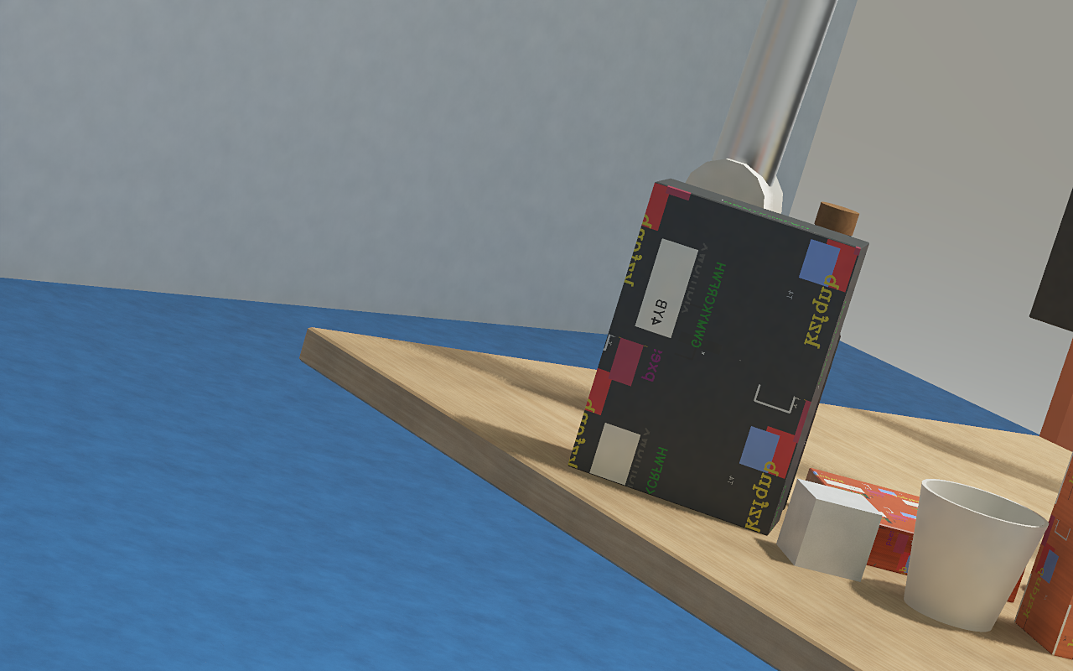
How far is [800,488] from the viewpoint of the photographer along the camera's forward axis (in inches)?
66.74

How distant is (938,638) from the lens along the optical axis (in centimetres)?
158.8

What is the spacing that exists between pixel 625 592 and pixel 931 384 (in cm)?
364.8

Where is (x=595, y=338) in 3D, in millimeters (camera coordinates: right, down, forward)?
(163, 8, 6662)

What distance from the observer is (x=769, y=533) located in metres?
1.740

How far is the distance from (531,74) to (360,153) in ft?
1.927

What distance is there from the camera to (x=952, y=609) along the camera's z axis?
162.9 cm

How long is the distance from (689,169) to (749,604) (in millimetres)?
5311

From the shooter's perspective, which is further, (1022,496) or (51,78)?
(51,78)

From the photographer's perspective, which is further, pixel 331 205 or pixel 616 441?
pixel 331 205

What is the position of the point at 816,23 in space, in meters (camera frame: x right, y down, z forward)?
(0.222, -0.247, 1.911)

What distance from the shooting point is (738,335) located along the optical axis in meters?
1.719

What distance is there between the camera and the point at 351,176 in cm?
585.3

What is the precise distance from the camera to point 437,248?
20.205ft

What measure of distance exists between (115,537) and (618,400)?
6.759 ft

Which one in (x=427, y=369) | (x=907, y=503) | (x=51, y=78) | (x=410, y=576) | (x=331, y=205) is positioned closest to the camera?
(x=907, y=503)

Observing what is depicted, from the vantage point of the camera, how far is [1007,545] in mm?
1613
